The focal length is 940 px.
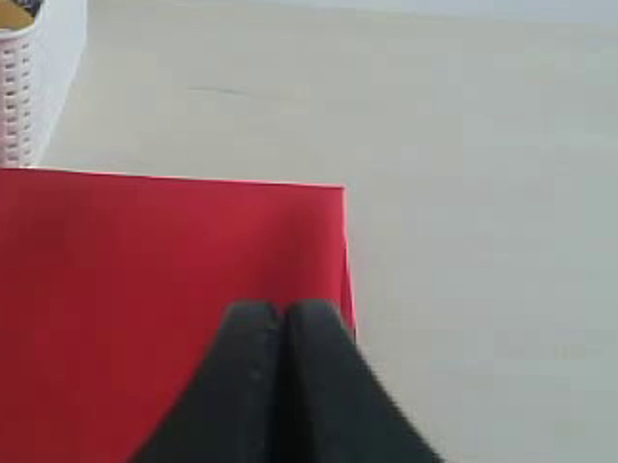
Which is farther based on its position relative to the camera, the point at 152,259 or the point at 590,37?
the point at 590,37

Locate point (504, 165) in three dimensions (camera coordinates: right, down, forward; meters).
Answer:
(0.108, -0.037, 0.528)

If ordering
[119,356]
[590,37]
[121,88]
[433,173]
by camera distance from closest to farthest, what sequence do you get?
[119,356] < [433,173] < [121,88] < [590,37]

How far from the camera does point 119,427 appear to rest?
351 millimetres

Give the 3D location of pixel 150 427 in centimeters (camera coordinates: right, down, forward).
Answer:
(-5.7, 7.0, 35.2)

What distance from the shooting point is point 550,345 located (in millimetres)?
416

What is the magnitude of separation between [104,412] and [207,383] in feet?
0.89

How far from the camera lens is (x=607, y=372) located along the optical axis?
406mm

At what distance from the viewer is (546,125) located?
566 millimetres

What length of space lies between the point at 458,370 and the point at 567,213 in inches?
5.36

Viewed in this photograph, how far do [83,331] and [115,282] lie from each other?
0.03m

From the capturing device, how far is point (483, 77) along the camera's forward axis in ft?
2.00

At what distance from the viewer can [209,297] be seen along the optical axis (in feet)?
1.33

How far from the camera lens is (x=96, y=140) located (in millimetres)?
518

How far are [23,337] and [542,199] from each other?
272 millimetres

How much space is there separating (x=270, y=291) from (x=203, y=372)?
12.22 inches

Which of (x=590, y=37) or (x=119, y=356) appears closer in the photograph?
(x=119, y=356)

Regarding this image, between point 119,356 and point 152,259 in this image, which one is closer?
point 119,356

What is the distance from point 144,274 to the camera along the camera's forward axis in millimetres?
412

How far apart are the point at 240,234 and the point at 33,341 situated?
0.10 metres

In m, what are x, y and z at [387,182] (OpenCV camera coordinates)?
(0.042, -0.026, 0.506)

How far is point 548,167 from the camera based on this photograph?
52.9 cm

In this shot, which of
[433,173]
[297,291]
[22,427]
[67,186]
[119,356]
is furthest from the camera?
[433,173]
